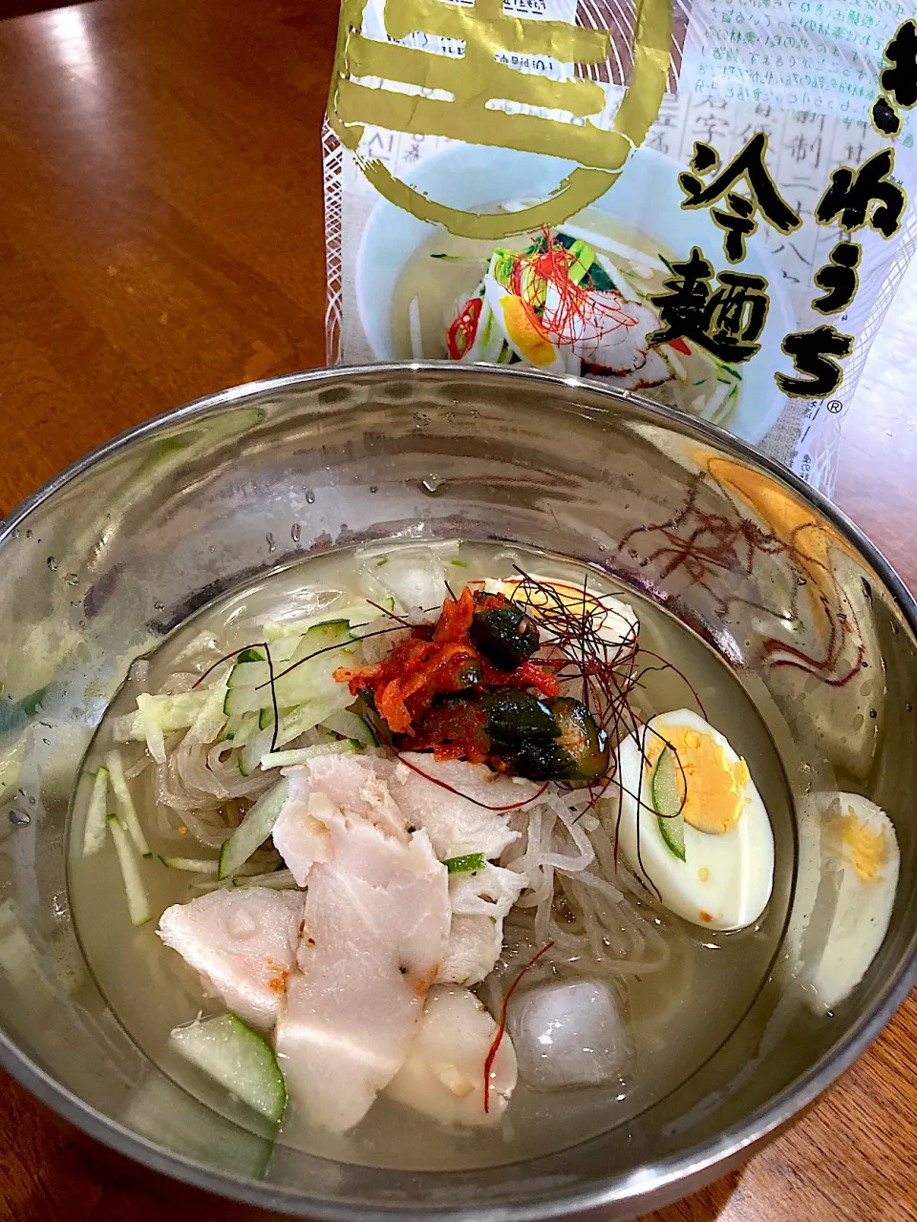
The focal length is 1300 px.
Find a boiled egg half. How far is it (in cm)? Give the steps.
Position in the image: (706, 829)
Endpoints: (654, 719), (735, 929)
Span in the image = √((735 − 654)² + (929 − 719)²) = 225 px
Physical span ≈ 5.5 cm
Depth = focal length × physical span / span in the image = 1300 × 5.5 / 225 = 31.8 cm
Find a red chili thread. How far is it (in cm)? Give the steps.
Position in the image: (504, 1024)
Endpoints: (484, 1109), (548, 942)
Span in the image = √((548 − 484)² + (1109 − 942)²) = 179 px
Physical span ≈ 4.0 cm
Depth = focal length × physical span / span in the image = 1300 × 4.0 / 179 = 29.1 cm
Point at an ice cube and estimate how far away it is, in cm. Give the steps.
Position in the image: (568, 1035)
Endpoints: (507, 1017), (628, 1052)
Span in the image = √((628 − 507)² + (1052 − 1017)²) = 126 px
Physical span ≈ 2.8 cm
Depth = focal length × physical span / span in the image = 1300 × 2.8 / 126 = 28.9 cm
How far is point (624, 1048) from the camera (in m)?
0.295
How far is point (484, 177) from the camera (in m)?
0.360
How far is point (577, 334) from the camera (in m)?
0.385
